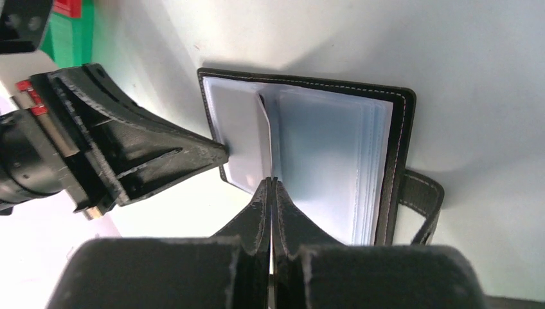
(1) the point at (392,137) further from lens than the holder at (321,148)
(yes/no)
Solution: No.
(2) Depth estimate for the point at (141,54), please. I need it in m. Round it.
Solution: 0.27 meters.
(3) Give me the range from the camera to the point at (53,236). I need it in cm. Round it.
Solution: 72 centimeters.
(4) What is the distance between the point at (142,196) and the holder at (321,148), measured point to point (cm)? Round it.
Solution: 14 centimeters.
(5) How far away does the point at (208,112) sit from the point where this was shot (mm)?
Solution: 221 millimeters.
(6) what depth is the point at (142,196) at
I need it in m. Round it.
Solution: 0.20 meters.
